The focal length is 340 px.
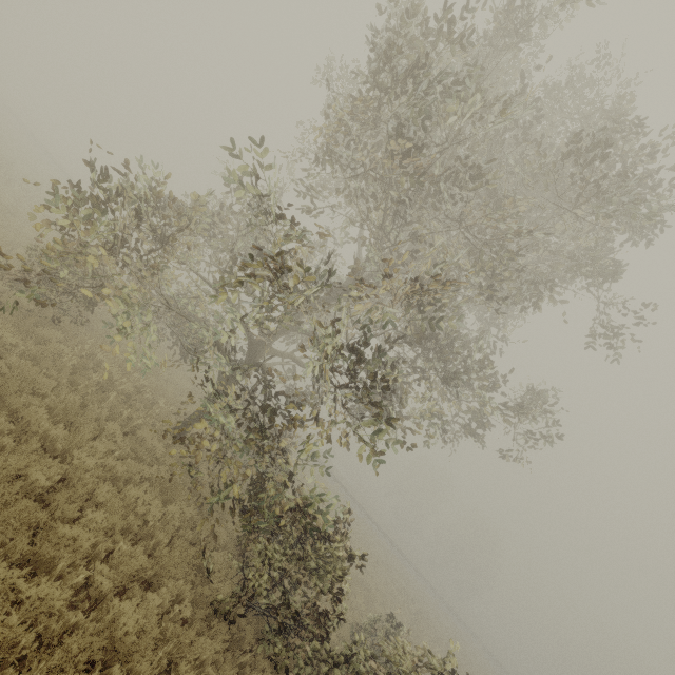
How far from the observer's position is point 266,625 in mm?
7301

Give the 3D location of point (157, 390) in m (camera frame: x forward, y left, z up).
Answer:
(13.28, 7.08, -2.10)

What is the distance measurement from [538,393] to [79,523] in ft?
42.0

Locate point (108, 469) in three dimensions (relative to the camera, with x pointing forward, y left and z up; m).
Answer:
(7.73, 5.25, -3.03)

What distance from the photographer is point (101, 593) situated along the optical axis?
18.5 feet

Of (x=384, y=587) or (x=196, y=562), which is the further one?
(x=384, y=587)

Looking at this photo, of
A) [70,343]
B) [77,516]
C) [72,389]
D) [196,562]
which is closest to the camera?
[77,516]

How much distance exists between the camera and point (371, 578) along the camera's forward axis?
19.4m

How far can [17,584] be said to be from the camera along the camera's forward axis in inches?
171

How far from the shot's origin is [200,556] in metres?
8.00

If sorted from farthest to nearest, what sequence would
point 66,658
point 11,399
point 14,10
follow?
1. point 14,10
2. point 11,399
3. point 66,658

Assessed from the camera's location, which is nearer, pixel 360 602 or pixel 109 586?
pixel 109 586

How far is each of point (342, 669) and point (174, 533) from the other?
480cm

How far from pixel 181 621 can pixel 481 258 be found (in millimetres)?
9455

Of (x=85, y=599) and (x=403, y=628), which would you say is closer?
(x=85, y=599)

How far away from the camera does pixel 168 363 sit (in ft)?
55.8

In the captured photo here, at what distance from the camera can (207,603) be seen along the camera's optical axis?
7.08 metres
